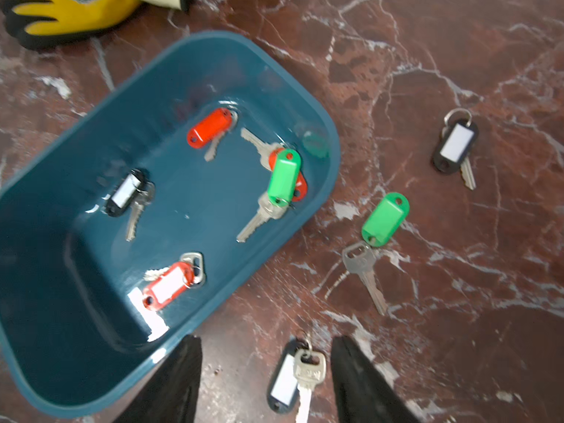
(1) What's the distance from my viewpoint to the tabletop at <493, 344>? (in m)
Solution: 0.177 m from the camera.
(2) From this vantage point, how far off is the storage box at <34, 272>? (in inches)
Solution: 7.6 in.
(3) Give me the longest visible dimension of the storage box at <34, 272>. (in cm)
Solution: About 24.4 cm, I think.
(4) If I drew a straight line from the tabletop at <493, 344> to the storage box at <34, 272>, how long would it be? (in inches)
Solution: roughly 13.7 in
